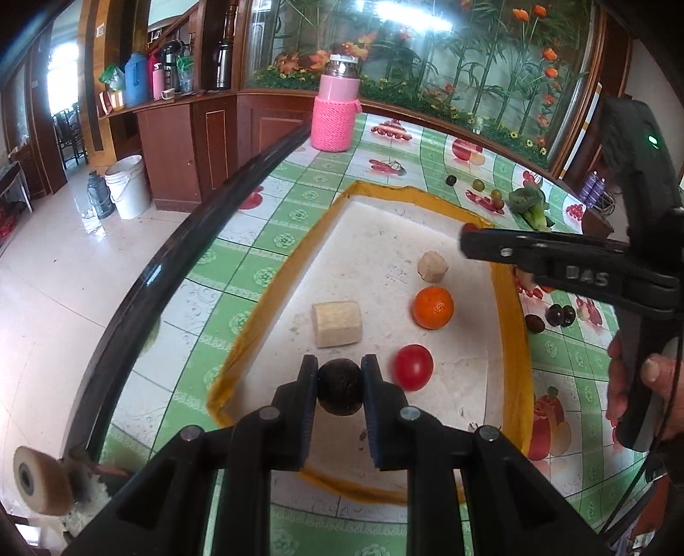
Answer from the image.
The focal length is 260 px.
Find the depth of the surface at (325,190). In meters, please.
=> 0.334 m
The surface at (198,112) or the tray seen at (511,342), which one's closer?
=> the tray seen at (511,342)
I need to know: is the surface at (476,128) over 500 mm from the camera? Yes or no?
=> yes
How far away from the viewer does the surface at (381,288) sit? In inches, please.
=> 9.3 in
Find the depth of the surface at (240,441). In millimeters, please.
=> 62 mm
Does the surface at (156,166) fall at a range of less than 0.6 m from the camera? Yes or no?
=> no
